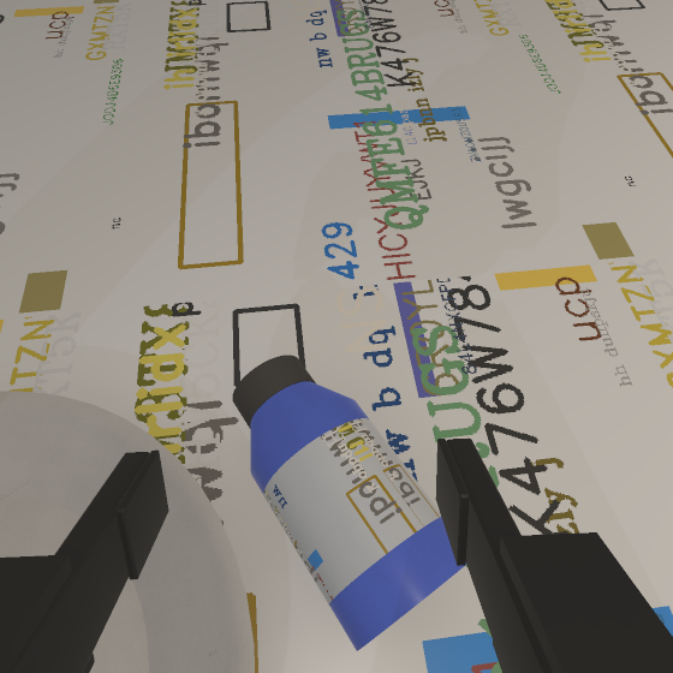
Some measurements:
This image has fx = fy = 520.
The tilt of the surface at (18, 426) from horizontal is 26 deg.
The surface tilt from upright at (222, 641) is 63 deg.
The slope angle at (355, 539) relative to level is 20 deg.
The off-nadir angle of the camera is 32 deg.
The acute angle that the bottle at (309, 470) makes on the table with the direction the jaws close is 58 deg.
